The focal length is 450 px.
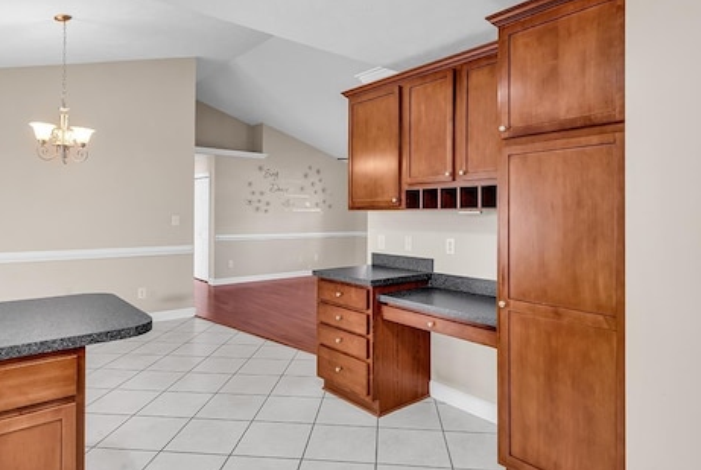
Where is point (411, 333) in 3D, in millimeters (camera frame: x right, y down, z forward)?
(420, 683, 3207)

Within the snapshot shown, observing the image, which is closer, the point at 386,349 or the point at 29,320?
the point at 29,320

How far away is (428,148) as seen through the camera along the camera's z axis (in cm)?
294

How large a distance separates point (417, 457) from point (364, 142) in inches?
83.1

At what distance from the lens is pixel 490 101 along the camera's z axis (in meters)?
2.59

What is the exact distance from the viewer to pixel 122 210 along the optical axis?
515 centimetres

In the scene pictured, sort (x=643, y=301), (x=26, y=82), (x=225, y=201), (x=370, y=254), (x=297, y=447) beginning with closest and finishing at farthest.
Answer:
1. (x=643, y=301)
2. (x=297, y=447)
3. (x=370, y=254)
4. (x=26, y=82)
5. (x=225, y=201)

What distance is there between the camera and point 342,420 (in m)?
2.95

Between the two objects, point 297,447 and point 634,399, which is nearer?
point 634,399

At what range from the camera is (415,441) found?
107 inches

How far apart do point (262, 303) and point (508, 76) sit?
523cm

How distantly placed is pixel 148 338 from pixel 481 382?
345cm

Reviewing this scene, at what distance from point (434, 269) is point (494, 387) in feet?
2.81

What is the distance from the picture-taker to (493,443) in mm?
2689

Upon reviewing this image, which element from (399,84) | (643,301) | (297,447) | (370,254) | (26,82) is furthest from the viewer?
(26,82)

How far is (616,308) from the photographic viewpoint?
1822 mm

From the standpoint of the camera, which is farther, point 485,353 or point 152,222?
point 152,222

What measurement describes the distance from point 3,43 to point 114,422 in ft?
11.2

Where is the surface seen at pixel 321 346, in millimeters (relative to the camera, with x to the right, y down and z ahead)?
(-222, 821, 3411)

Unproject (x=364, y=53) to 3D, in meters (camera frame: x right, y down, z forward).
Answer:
(0.09, -1.22, 2.96)

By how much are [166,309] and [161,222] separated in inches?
41.9

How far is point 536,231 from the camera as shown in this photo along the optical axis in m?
2.09

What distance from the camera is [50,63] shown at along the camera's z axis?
4564mm
